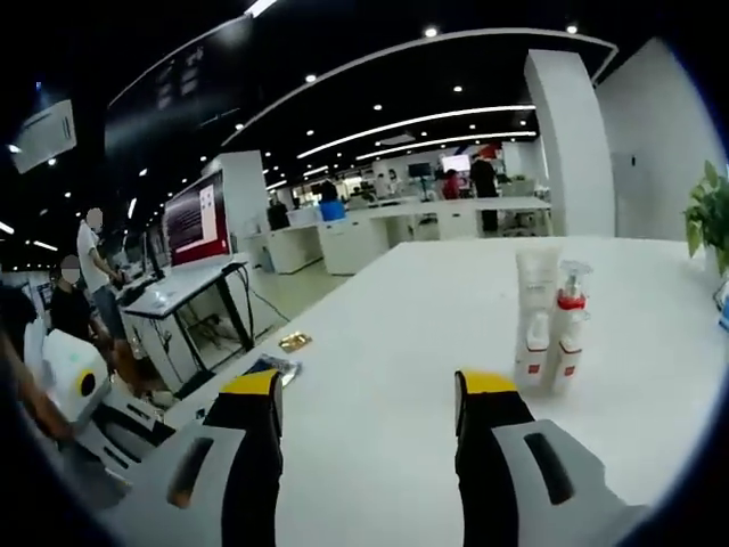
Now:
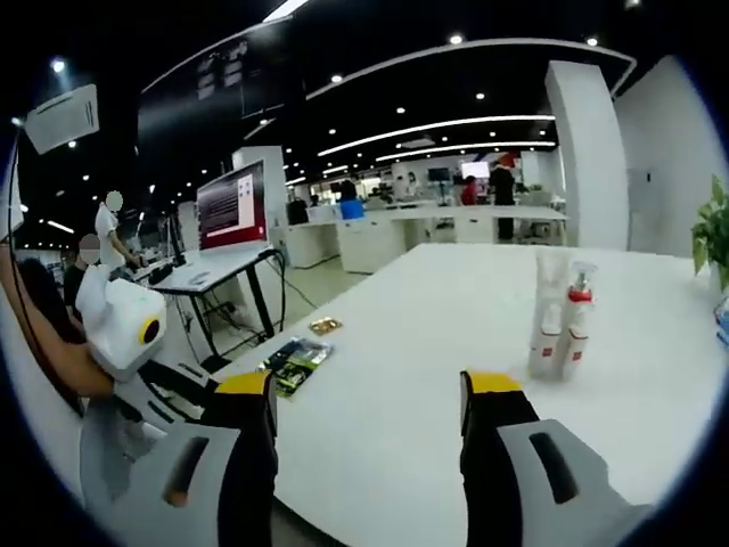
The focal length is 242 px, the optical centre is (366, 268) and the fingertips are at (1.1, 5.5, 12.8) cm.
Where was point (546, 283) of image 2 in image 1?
[529, 289]
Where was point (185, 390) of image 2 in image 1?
[140, 430]
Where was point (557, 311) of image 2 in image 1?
[544, 321]
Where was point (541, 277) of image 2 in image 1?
[523, 281]
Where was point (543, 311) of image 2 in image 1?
[528, 321]
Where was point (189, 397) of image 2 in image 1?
[146, 436]
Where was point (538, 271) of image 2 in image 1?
[519, 274]
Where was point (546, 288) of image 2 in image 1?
[529, 296]
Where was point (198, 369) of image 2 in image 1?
[149, 408]
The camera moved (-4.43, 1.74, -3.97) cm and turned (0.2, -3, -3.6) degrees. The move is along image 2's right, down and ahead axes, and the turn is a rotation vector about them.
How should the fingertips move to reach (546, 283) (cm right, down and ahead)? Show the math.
In image 1: (529, 289)
Lens distortion: too large to triangulate
Depth by eye ≈ 25.5 cm
Right of the camera ≈ 23.9 cm
Down from the camera ≈ 1.9 cm
From the fingertips = (right, down, depth) − fingertips = (23.9, 1.9, 25.5) − (1.1, 5.5, 12.8) = (22.8, -3.6, 12.7) cm
Between the fingers? no
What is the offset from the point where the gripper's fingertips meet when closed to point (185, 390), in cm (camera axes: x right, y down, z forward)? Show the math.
In image 1: (140, 430)
Lens distortion: too large to triangulate
Depth by eye ≈ 15.3 cm
Right of the camera ≈ -16.7 cm
Down from the camera ≈ 11.2 cm
From the fingertips = (right, down, depth) − fingertips = (-16.7, 11.2, 15.3) − (1.1, 5.5, 12.8) = (-17.8, 5.7, 2.5) cm
Between the fingers? no
